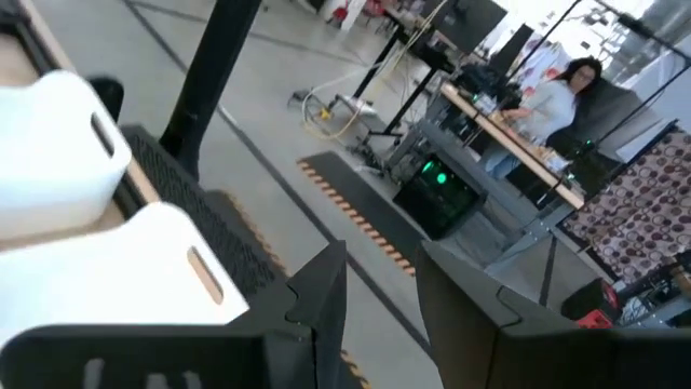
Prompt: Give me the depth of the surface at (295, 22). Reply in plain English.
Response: 5.0 m from the camera.

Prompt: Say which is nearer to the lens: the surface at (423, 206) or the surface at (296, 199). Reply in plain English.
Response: The surface at (296, 199) is in front.

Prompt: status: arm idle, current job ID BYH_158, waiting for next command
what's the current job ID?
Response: BYH_158

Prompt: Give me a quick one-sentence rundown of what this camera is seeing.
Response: A tilted view of a workshop or lab past a black gripper, with white plastic bins on the left, dark mats on a grey floor, and a dark-haired person at a cluttered workbench in the background.

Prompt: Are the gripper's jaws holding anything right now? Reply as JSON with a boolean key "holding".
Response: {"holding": false}

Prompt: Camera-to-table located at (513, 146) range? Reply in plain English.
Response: It's 2.4 m away.

